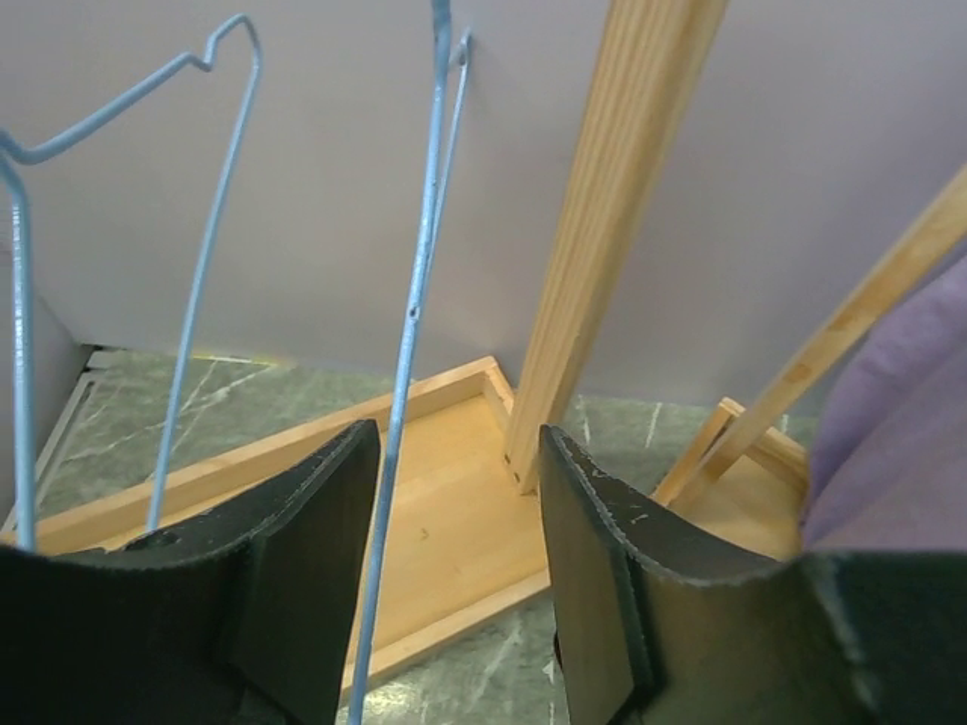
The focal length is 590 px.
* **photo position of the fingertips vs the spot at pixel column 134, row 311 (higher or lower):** lower
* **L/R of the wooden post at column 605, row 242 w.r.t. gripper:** right
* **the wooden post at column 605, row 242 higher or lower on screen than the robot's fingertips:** higher
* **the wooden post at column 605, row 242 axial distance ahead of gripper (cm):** 16
